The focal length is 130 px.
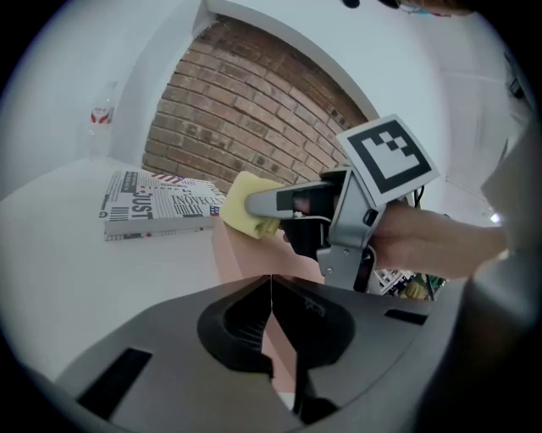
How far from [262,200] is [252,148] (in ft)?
1.556

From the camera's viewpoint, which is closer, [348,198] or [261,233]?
[348,198]

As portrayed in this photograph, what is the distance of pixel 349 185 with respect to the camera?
0.082 meters

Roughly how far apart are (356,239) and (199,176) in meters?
0.602

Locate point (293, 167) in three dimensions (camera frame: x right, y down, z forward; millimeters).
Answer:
(117, -238, 612)

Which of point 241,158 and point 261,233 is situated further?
point 241,158

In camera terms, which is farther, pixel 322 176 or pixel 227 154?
pixel 227 154

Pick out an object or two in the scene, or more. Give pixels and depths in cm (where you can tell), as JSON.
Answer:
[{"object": "printed book", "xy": [156, 203], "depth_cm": 16.9}, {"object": "pink sheet", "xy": [246, 259]}, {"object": "cloth", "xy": [238, 215], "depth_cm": 16.7}]

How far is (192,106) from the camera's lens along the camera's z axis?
14.35 inches

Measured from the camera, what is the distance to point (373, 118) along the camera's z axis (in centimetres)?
47.3

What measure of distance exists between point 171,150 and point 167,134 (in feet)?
0.230

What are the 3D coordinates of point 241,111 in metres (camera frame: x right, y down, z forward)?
(-0.114, -0.420, 0.429)

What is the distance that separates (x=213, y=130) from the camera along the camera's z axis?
0.439 meters

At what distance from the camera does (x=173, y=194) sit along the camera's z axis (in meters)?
0.212

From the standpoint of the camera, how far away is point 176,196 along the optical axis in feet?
0.704

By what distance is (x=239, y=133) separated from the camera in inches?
18.59

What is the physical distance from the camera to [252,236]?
16.4 centimetres

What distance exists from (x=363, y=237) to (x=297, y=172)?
606 millimetres
